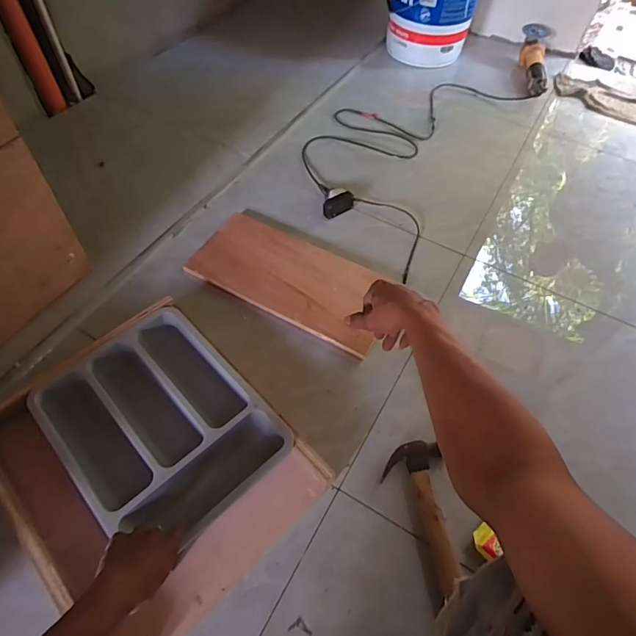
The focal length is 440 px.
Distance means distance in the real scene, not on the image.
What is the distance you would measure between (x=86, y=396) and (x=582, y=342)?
912 mm

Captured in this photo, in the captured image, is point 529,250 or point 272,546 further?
point 529,250

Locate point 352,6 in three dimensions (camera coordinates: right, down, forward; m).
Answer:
(0.129, -1.176, 1.647)

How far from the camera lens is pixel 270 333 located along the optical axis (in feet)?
2.760

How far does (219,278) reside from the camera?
3.011 ft

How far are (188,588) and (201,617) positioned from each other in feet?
0.134

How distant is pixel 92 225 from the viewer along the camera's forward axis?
2.962 feet

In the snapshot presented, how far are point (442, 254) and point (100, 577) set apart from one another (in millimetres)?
855

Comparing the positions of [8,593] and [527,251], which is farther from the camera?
[527,251]

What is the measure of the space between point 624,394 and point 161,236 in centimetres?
99.4

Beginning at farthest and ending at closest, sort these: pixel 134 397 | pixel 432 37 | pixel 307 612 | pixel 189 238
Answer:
1. pixel 432 37
2. pixel 189 238
3. pixel 134 397
4. pixel 307 612

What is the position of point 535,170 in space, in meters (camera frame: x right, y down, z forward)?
(0.587, -0.401, 1.182)

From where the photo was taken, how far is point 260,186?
1.100 meters

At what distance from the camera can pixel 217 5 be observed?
4.958 ft

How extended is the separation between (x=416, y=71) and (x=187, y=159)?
34.88 inches

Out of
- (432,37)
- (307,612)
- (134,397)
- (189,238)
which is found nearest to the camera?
(307,612)

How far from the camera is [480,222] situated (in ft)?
3.492

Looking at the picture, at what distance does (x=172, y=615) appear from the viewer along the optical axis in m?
0.591

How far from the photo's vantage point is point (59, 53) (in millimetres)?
1125

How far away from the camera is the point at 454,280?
95.8 cm

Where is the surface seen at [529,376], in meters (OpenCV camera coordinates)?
(0.410, 0.113, 0.844)

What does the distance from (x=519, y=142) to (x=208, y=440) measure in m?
1.182

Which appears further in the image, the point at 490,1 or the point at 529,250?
the point at 490,1
